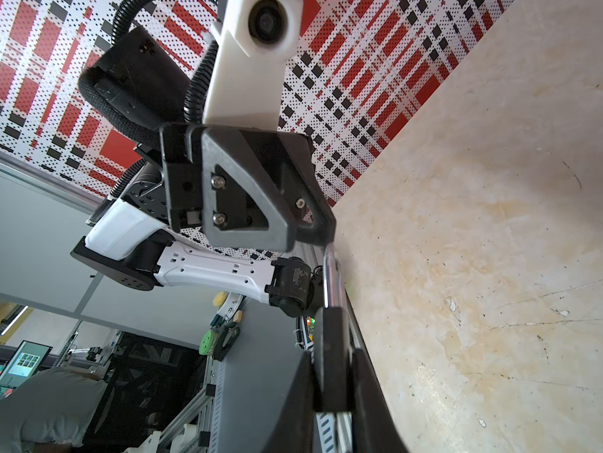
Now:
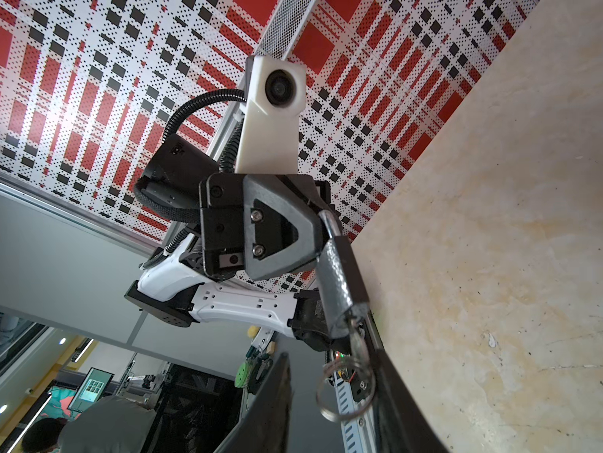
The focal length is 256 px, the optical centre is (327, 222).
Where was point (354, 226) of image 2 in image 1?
[327, 200]
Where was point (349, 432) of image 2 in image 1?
hidden
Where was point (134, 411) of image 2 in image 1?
[80, 383]
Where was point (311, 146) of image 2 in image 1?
[289, 114]
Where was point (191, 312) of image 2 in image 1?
[156, 274]
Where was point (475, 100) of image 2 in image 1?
[452, 86]
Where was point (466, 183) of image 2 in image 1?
[439, 164]
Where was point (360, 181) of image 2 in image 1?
[336, 155]
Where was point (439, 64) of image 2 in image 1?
[421, 45]
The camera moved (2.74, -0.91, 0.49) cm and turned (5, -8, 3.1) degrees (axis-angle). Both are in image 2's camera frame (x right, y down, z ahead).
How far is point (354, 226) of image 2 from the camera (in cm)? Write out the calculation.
Match in image 1: (327, 200)
Lens distortion: small
With the camera's turn undone = (327, 200) rotated by (-5, 8, -3.1) degrees = (362, 221)
Disparity in x = 362 − 354 = 8 px, too small to triangulate
Depth ≈ 77.6 cm
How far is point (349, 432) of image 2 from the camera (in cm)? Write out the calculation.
Match in image 1: hidden, so can't triangulate
Depth ≈ 42.6 cm
